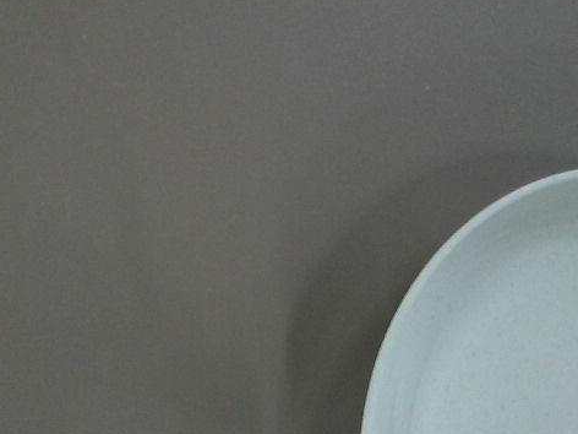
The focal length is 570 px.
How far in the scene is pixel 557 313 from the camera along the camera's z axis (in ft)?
0.713

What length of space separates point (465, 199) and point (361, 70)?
65 mm

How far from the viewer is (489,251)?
20.7cm

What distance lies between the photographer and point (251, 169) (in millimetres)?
216

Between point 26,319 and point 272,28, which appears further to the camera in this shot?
point 272,28

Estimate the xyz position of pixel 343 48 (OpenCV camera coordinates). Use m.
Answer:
(0.021, -0.066, 0.226)

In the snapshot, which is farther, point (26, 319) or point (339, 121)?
point (339, 121)

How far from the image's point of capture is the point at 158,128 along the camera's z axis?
212 millimetres

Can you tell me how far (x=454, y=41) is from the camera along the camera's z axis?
0.234 m

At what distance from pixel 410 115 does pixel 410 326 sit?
0.276 feet

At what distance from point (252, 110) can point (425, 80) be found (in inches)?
2.77

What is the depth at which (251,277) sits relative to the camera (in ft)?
0.692

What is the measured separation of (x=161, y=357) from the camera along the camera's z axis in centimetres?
20.3

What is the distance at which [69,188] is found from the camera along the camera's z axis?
20.5cm

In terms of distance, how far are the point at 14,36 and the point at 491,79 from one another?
183mm

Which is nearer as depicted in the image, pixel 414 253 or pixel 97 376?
pixel 97 376

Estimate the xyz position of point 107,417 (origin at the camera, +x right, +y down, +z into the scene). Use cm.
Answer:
(-6.4, 7.1, 19.7)

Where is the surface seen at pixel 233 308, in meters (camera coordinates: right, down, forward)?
(-0.021, 0.034, 0.209)

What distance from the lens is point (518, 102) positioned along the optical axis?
0.770ft

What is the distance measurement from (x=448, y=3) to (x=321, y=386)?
0.160m

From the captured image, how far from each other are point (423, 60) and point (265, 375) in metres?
0.138
